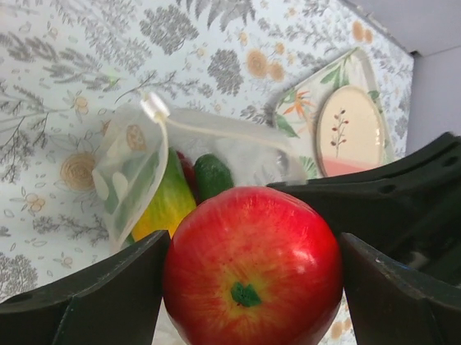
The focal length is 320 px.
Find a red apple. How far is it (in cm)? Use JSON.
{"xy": [252, 285], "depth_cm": 11.0}
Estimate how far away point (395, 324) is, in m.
0.09
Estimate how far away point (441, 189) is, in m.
0.16
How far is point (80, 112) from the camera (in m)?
0.33
